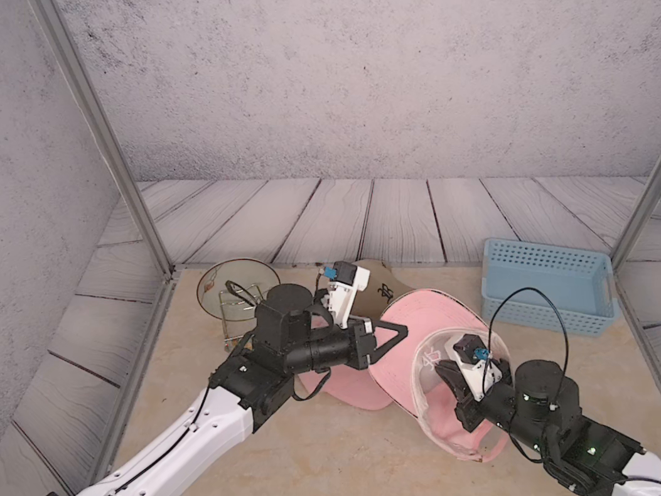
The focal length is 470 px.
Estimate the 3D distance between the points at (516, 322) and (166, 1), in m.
0.930
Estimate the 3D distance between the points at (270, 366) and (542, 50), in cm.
75.5
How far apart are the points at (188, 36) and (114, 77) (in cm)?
17.7
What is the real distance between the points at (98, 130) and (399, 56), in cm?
61.5
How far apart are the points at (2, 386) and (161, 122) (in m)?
0.574
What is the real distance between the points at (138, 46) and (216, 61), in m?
0.139
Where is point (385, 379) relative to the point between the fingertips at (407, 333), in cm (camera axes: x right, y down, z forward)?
-3.3, 6.6, -1.0
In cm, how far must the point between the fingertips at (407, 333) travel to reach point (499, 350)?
15.2
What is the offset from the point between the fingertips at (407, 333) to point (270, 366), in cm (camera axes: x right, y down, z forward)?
-18.1, 3.3, -10.5
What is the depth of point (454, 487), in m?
0.867
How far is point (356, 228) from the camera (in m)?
1.180
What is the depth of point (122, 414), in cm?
100.0
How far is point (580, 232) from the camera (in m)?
1.195
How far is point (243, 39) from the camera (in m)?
0.857
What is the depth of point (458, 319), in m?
0.697
